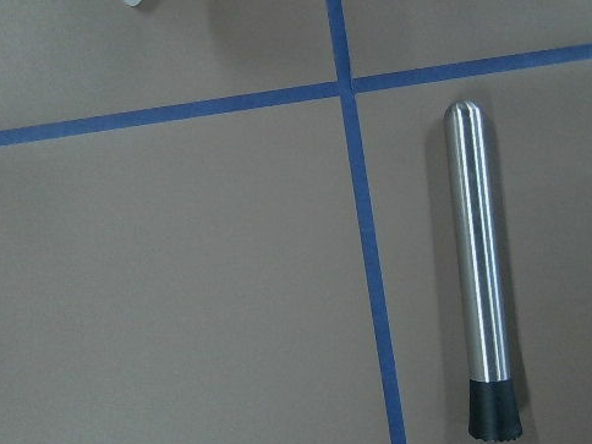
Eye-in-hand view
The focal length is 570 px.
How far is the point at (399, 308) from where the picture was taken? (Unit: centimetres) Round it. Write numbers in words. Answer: thirty-seven centimetres
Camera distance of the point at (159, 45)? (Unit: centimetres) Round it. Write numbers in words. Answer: thirty-eight centimetres
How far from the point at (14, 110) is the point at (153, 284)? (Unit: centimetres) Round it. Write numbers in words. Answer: fifteen centimetres
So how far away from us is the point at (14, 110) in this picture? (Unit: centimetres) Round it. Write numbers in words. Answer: thirty-eight centimetres
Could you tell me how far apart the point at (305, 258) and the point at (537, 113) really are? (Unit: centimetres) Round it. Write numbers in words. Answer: eighteen centimetres
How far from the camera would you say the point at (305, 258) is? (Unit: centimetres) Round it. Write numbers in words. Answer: thirty-seven centimetres
